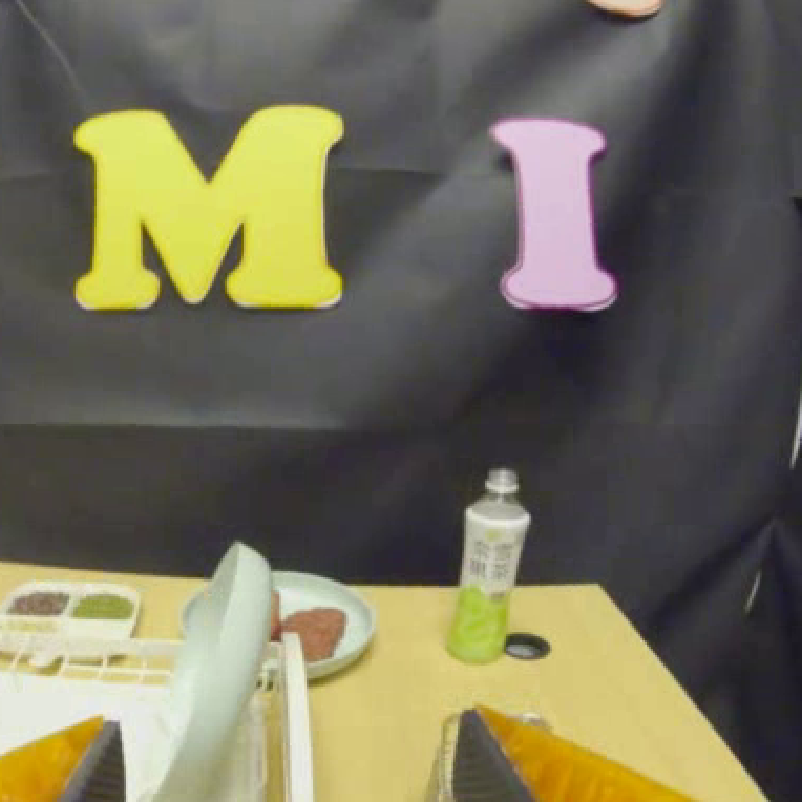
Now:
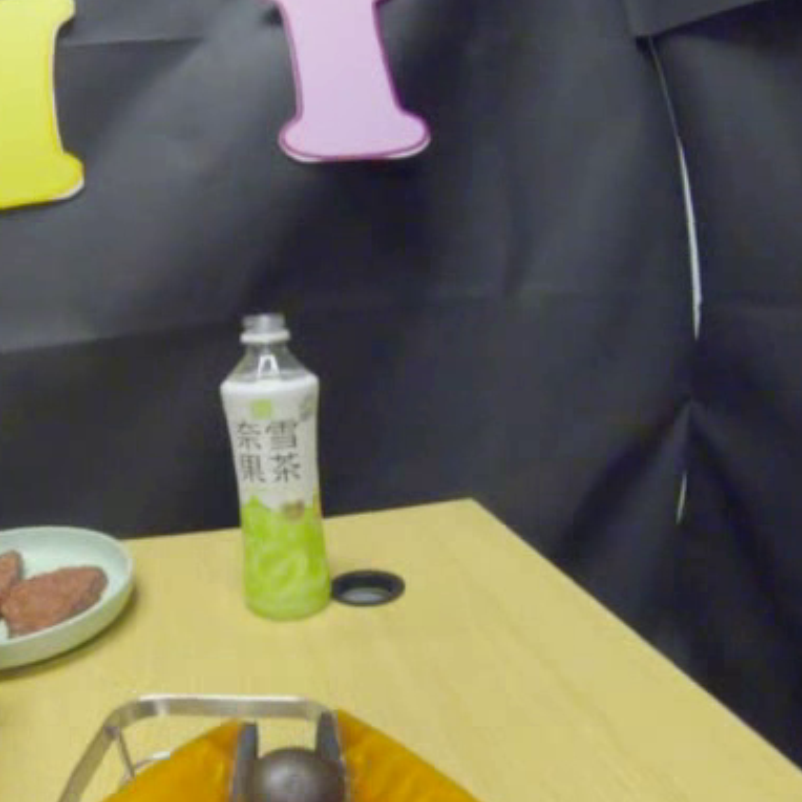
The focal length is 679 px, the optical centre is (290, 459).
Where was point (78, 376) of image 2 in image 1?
[320, 453]
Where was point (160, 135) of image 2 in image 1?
[406, 263]
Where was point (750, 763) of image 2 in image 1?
[738, 784]
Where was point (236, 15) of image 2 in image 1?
[474, 155]
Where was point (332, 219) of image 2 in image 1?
[530, 352]
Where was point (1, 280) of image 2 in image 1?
[263, 366]
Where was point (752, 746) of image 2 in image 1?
[742, 775]
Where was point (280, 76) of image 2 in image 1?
[507, 223]
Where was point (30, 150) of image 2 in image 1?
[301, 261]
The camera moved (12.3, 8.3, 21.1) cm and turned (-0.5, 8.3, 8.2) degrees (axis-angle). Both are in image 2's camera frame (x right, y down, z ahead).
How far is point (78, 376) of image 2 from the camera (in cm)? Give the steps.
In image 1: (320, 453)
Lens distortion: too large to triangulate
Estimated depth ≈ 65.0 cm
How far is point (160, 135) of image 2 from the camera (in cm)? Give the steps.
In image 1: (406, 263)
Lens distortion: too large to triangulate
Estimated depth ≈ 60.5 cm
